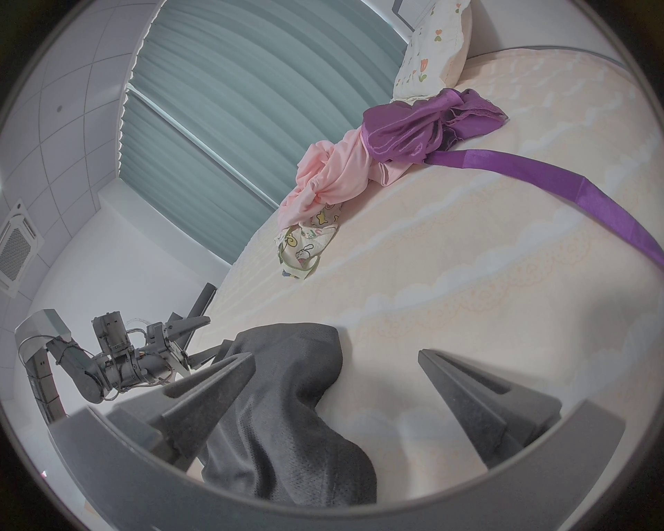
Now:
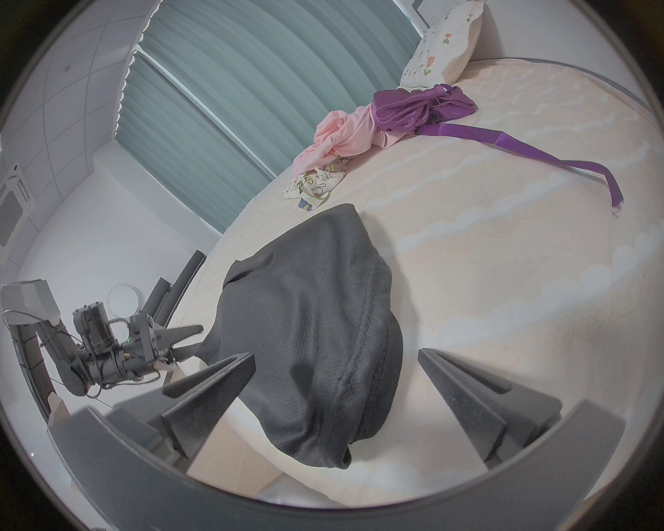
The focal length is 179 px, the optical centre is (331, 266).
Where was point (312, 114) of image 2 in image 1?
[305, 138]
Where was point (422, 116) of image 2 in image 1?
[434, 138]
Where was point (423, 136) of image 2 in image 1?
[439, 167]
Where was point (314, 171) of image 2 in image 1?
[299, 227]
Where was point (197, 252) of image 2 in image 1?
[208, 285]
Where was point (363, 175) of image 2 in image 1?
[360, 235]
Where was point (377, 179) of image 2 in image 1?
[379, 249]
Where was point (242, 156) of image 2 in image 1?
[242, 188]
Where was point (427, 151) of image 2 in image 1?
[453, 200]
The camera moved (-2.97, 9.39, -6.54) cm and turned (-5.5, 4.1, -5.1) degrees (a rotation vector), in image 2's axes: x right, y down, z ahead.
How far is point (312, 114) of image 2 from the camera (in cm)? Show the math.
In image 1: (305, 138)
Lens distortion: too large to triangulate
Depth by eye: about 122.4 cm
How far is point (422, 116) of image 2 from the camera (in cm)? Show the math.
In image 1: (434, 138)
Lens distortion: too large to triangulate
Depth by eye: about 21.6 cm
